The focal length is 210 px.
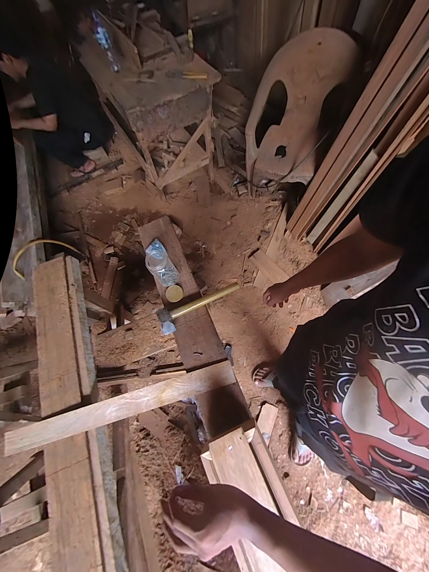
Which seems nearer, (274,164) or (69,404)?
(69,404)

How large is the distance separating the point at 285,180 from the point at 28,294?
5.579 feet

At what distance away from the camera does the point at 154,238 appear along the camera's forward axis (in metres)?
0.84

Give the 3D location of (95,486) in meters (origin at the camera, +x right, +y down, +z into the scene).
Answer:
(-0.344, 0.580, 0.582)

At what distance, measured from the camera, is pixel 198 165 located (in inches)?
64.41

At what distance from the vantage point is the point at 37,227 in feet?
4.25

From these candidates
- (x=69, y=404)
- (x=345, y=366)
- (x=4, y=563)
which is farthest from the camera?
(x=4, y=563)

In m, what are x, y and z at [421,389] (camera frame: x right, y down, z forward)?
(0.195, 0.098, 0.193)

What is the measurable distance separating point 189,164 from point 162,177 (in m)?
0.23

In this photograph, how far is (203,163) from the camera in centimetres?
164.4

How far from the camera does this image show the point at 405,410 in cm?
21.3

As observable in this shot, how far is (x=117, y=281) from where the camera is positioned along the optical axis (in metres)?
1.52

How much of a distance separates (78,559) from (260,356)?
3.508 ft

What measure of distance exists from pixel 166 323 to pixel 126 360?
0.41 meters

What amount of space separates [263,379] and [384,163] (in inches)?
50.32

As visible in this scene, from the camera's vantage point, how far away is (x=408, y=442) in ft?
0.73

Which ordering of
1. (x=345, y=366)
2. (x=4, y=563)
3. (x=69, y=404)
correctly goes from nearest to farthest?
(x=345, y=366) → (x=69, y=404) → (x=4, y=563)

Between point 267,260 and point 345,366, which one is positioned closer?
point 345,366

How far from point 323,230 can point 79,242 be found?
181.0cm

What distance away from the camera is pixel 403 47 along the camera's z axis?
2.790ft

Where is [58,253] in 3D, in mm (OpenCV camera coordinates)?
(-993, -204, 1316)

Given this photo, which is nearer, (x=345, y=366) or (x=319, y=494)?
(x=345, y=366)

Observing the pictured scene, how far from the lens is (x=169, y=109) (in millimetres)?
1175
